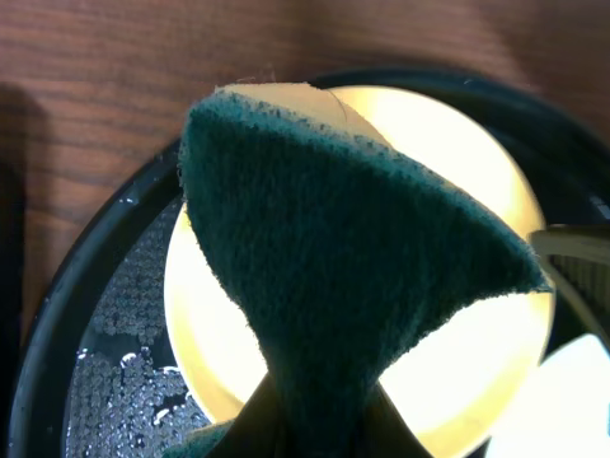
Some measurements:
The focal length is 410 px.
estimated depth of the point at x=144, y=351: 19.7cm
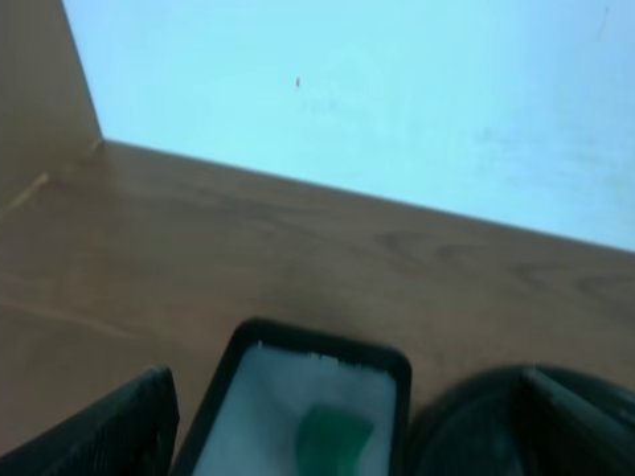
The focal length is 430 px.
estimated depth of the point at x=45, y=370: 44.9cm
